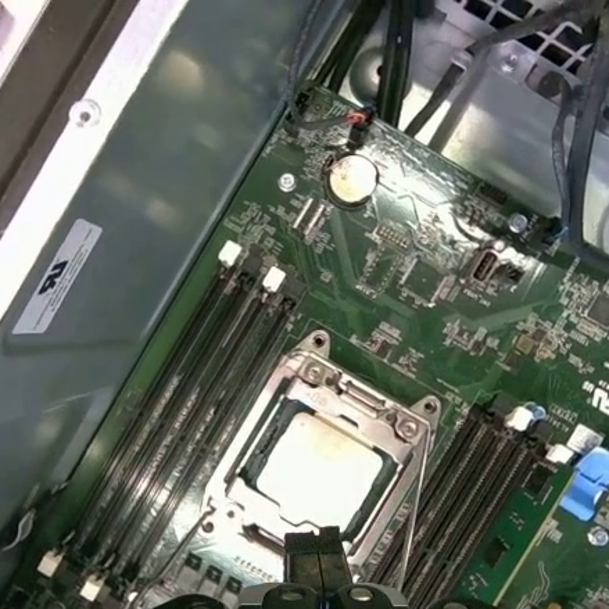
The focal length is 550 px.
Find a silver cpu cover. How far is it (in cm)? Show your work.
Pixel: (328, 451)
Opposite edges: (274, 546), (368, 384)
Span in the image = √((368 − 274)² + (546 − 384)²) = 187 px
True span ≈ 8.0 cm
Depth = focal length × true span ÷ span in the image = 550 × 8.0 ÷ 187 = 23.5 cm
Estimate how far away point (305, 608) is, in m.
0.11
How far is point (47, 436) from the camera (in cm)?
19.2
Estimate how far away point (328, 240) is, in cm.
23.7
